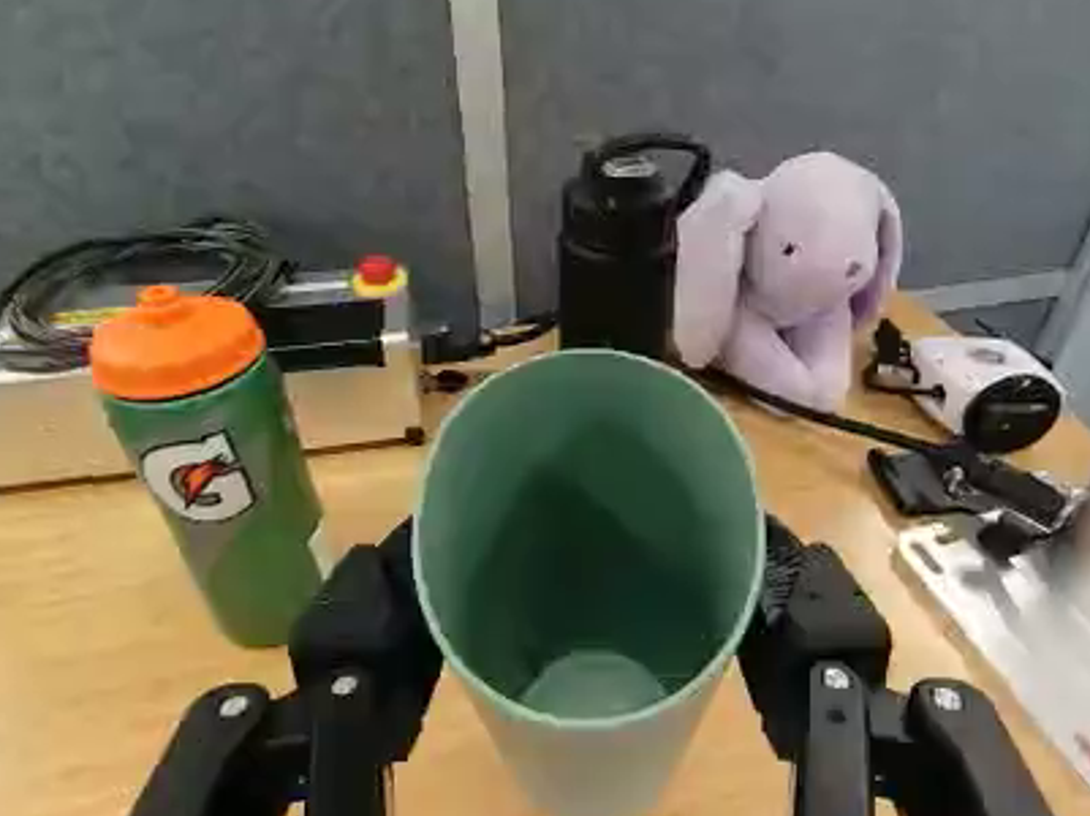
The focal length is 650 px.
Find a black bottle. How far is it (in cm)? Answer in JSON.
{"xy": [621, 208], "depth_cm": 34.4}
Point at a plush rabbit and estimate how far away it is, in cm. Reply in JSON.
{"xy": [792, 257], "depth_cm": 50.3}
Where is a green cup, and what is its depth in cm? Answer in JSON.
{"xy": [591, 515], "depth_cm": 19.3}
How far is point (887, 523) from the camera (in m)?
0.479
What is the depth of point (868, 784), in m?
0.104
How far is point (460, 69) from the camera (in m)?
0.569
